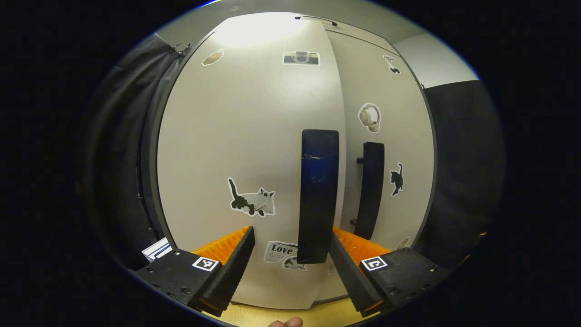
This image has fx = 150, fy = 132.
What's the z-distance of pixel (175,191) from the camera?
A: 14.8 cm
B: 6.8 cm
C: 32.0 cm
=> A
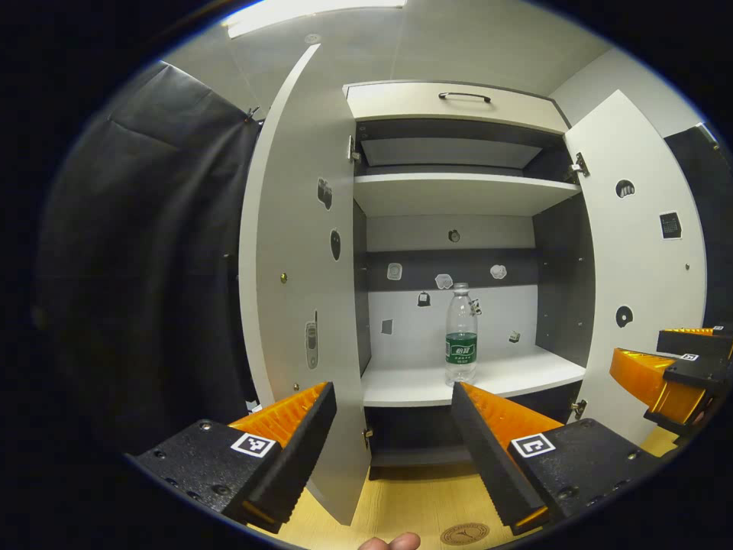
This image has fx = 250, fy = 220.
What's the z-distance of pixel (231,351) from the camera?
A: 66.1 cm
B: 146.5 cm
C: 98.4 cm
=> A
